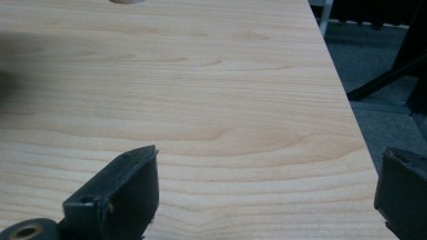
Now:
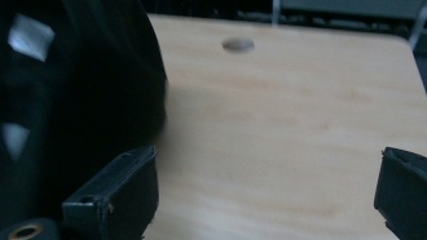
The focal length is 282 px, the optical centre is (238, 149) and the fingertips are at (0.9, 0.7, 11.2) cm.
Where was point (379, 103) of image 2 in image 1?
[277, 42]
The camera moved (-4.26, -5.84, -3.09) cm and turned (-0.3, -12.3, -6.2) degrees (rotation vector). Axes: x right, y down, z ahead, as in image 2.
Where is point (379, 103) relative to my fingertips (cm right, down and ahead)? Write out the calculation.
Same point in image 1: (277, 42)
Lens distortion: small
Without the rotation = (277, 42) rotated by (0.3, 12.3, 6.2) degrees = (354, 42)
Disparity in y = 42 - 103 = -61 px
Pixels from centre = 42 - 149 = -107 px
Depth = (focal length × move down - pixels from centre × move ahead) / disparity = (282 × (-5.84) - (-107) × (-3.09)) / (-61) = (-1646.88 - 330.63) / (-61) = -1977.51 / (-61) = 32.4 cm
Right of the camera = (x - centre x) × depth / focal length = (379 - 238) × 32.4 / 282 = 16.2 cm
Down from the camera = (y - centre y) × depth / focal length = (103 - 149) × 32.4 / 282 = -5.3 cm
Offset = (right, down, depth) - fingertips = (16.2, -5.3, 32.4) - (0.9, 0.7, 11.2) = (15.3, -6.0, 21.2) cm
Between the fingers? no
